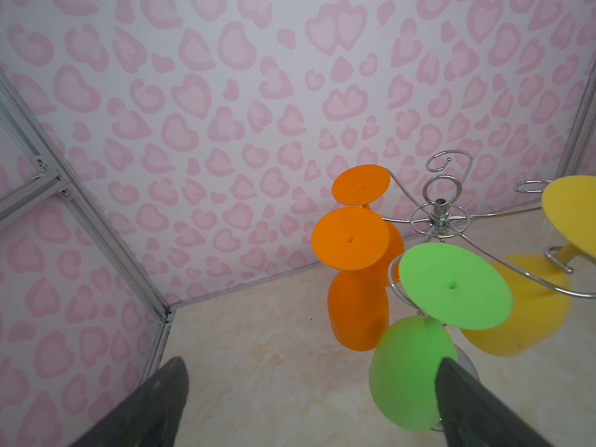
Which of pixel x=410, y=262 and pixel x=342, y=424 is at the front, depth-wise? pixel x=410, y=262
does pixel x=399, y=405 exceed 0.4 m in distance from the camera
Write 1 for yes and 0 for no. 0
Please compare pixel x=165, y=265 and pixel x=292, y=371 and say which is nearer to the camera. pixel x=292, y=371
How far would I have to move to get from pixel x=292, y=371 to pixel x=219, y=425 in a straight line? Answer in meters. 0.152 m
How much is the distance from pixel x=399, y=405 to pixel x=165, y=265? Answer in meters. 0.646 m
